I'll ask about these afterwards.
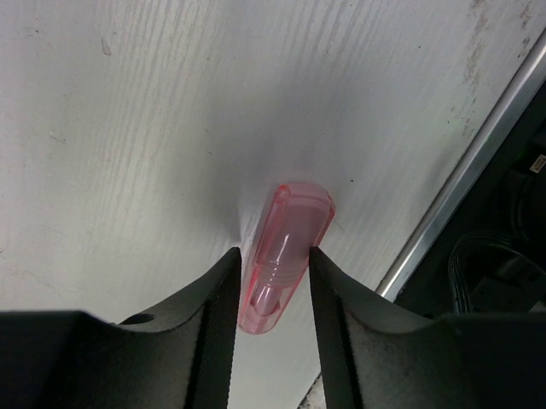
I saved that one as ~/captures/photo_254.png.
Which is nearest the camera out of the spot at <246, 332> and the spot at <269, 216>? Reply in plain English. The nearer one is the spot at <269, 216>.
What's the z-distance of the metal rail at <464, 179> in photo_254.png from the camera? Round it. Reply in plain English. The metal rail at <464, 179> in photo_254.png sits about 15 cm away.
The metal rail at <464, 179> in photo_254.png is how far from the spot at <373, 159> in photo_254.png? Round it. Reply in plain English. 4 cm
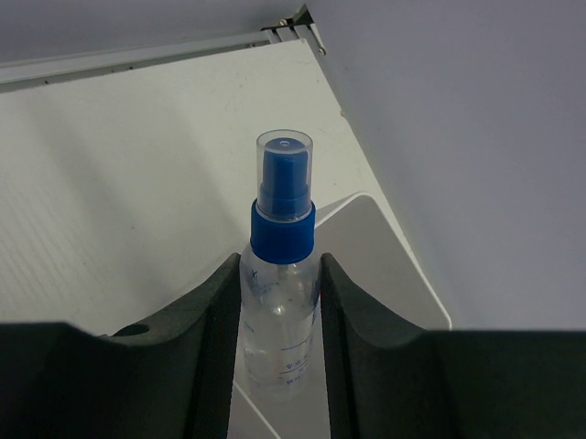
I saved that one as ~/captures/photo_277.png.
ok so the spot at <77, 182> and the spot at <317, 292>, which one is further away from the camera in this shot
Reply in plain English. My answer is the spot at <77, 182>.
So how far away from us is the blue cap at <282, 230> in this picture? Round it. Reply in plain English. 11 cm or so.
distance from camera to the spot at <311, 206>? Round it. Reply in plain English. About 12 cm.
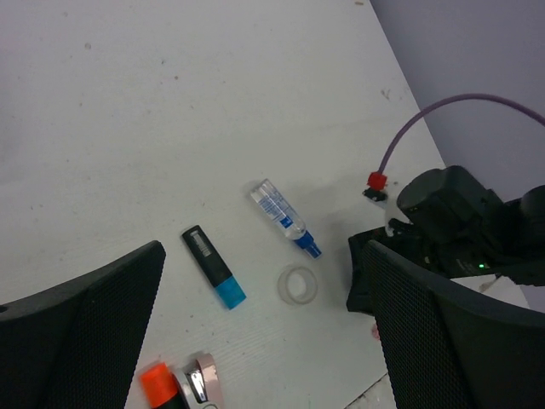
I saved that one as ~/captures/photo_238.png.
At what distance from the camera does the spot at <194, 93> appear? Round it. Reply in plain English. It's roughly 46 cm from the lens.
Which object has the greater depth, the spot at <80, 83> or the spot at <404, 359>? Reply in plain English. It would be the spot at <80, 83>.
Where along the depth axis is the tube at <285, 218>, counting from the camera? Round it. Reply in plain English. Roughly 44 cm.
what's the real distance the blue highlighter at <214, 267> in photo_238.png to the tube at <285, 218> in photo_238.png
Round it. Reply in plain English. Roughly 11 cm.
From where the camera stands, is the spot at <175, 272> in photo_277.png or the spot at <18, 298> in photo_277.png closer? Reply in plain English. The closer one is the spot at <18, 298> in photo_277.png.
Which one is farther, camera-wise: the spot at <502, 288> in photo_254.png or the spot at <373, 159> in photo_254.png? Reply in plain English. Looks like the spot at <502, 288> in photo_254.png.
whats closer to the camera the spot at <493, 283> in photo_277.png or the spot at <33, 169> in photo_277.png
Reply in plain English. the spot at <33, 169> in photo_277.png
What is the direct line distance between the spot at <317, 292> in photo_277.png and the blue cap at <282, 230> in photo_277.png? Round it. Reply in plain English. Just about 3 cm.
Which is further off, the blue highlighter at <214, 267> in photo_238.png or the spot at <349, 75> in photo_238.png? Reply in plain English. The spot at <349, 75> in photo_238.png, I'd say.
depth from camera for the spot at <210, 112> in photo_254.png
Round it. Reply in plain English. 13 cm, roughly.
